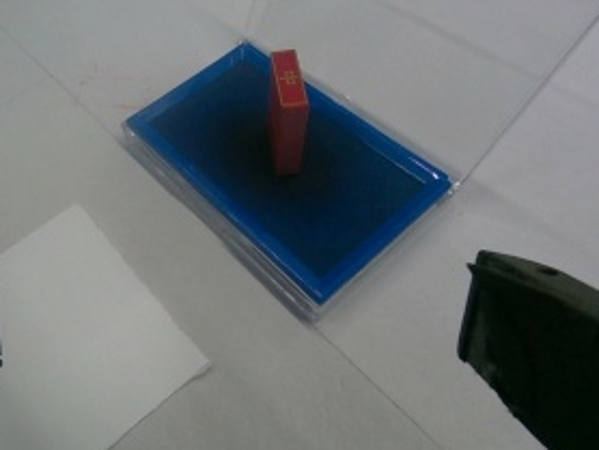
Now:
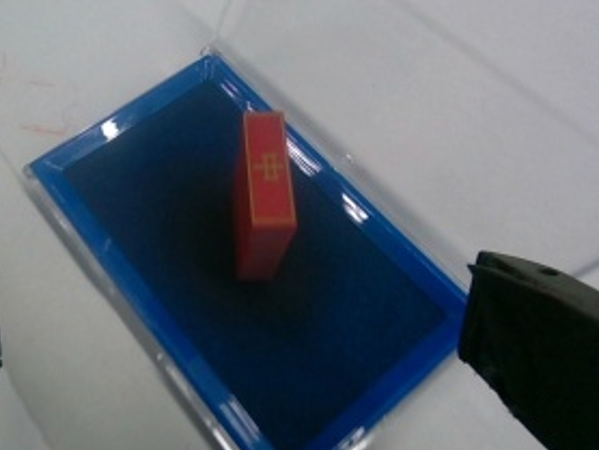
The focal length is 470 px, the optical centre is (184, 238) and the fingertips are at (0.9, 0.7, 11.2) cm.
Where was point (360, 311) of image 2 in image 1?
[364, 187]
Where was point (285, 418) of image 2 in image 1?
[317, 253]
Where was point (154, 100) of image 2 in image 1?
[207, 74]
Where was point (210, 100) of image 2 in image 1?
[246, 71]
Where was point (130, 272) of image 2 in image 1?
[201, 177]
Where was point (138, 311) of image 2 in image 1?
[210, 199]
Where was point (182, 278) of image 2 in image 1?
[237, 177]
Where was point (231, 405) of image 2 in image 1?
[278, 248]
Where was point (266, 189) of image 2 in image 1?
[288, 89]
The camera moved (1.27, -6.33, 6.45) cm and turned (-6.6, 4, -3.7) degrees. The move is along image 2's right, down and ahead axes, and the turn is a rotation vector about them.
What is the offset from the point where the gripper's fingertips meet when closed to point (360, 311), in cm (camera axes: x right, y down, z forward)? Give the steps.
Same point in image 1: (364, 187)
Lens distortion: small
Corrected for the turn = (364, 187) rotated by (6.6, -4, 3.7) degrees = (335, 144)
Disparity in y = 144 - 311 = -167 px
Pixels from centre = 144 - 238 = -94 px
Depth = (focal length * move down - pixels from centre * move ahead) / disparity = (470 * (-6.33) - (-94) * 6.45) / (-167) = (-2975.1 - (-606.3)) / (-167) = -2368.8 / (-167) = 14.2 cm
Right of the camera = (x - centre x) * depth / focal length = (360 - 184) * 14.2 / 470 = 5.3 cm
Down from the camera = (y - centre y) * depth / focal length = (311 - 238) * 14.2 / 470 = 2.2 cm
From the fingertips = (right, down, depth) - fingertips = (5.3, 2.2, 14.2) - (0.9, 0.7, 11.2) = (4.4, 1.5, 3.0) cm
Between the fingers? no
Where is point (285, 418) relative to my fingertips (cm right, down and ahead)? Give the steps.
Same point in image 1: (317, 253)
Lens distortion: small
Corrected for the turn = (317, 253) rotated by (6.6, -4, 3.7) degrees = (283, 206)
Disparity in y = 206 - 418 = -212 px
Pixels from centre = 206 - 238 = -32 px
Depth = (focal length * move down - pixels from centre * move ahead) / disparity = (470 * (-6.33) - (-32) * 6.45) / (-212) = (-2975.1 - (-206.4)) / (-212) = -2768.7 / (-212) = 13.1 cm
Right of the camera = (x - centre x) * depth / focal length = (285 - 184) * 13.1 / 470 = 2.8 cm
Down from the camera = (y - centre y) * depth / focal length = (418 - 238) * 13.1 / 470 = 5.0 cm
From the fingertips = (right, down, depth) - fingertips = (2.8, 5.0, 13.1) - (0.9, 0.7, 11.2) = (1.9, 4.3, 1.9) cm
Between the fingers? no
